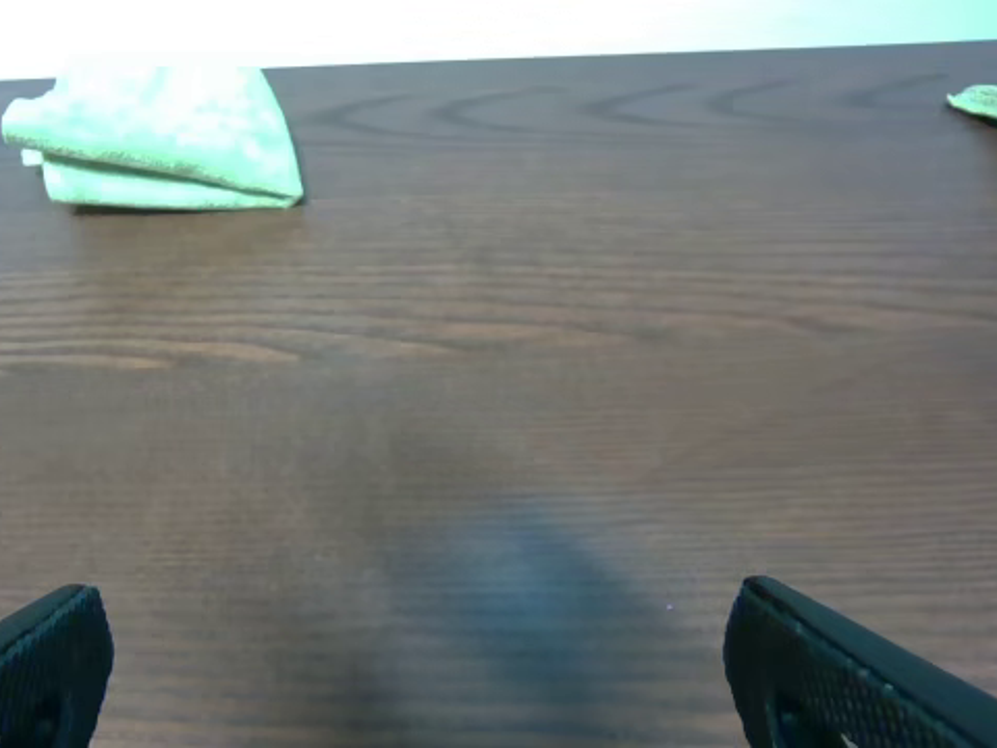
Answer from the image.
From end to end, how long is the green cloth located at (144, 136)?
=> Approx. 15.2 centimeters
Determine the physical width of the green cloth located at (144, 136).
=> Approx. 8.1 centimeters
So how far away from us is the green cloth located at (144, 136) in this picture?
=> Approx. 37.5 centimeters
